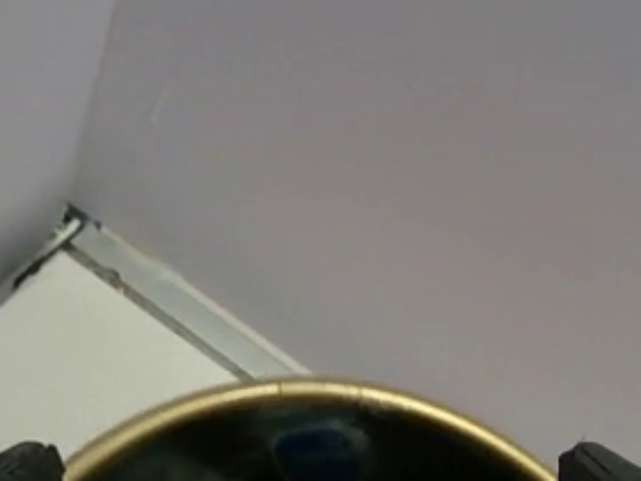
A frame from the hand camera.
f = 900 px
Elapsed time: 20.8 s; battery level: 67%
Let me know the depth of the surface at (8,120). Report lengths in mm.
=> 474
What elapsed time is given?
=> 20.8 s
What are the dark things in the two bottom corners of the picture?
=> They look like the tips of the gripper's fingers.
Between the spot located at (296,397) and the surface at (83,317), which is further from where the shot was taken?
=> surface at (83,317)
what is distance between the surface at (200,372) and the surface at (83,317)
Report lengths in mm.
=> 80
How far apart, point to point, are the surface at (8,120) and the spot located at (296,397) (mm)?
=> 280
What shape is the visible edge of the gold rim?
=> The visible edge of the gold rim is a curved arc.
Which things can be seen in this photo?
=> In view are plain greyish walls, a white panel with a pale strip along its edge, a dark round object with a gold rim, and two dark gripper tips.
